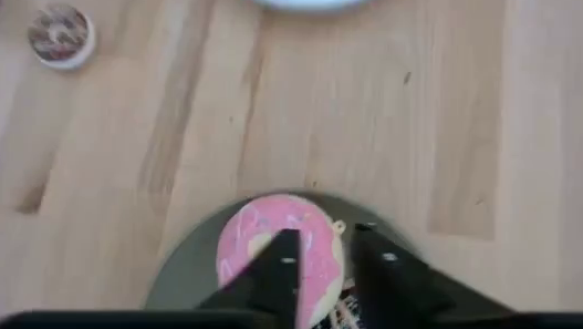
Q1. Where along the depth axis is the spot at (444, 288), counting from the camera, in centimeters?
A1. About 6.6 centimeters.

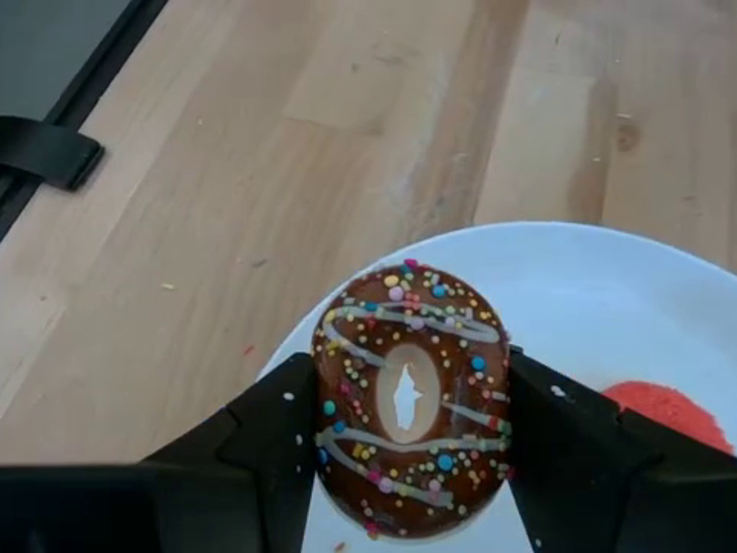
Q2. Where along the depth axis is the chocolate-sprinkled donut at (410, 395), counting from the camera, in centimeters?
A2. About 8.9 centimeters.

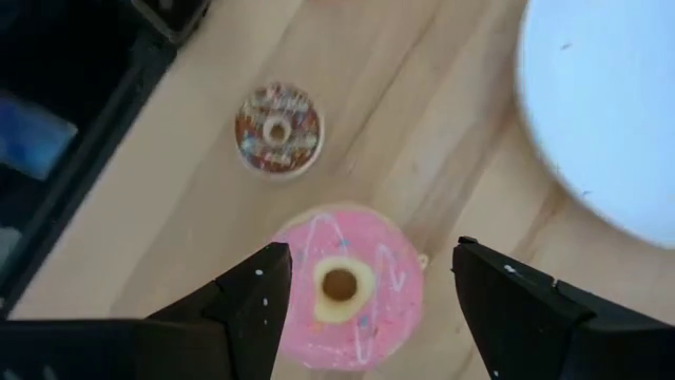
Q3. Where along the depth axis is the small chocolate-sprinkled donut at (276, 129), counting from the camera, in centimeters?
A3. About 17.4 centimeters.

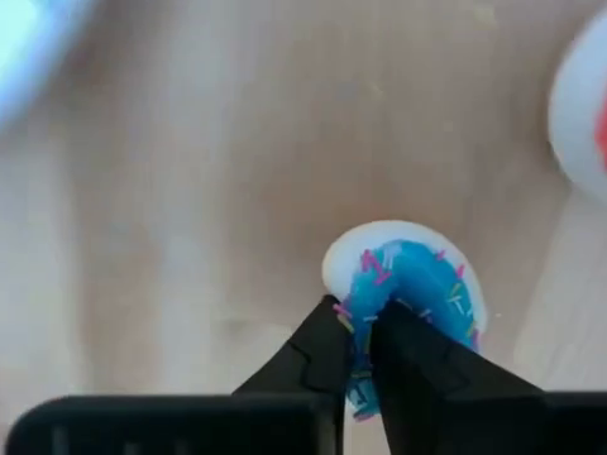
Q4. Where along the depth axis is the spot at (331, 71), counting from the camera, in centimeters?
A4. About 9.6 centimeters.

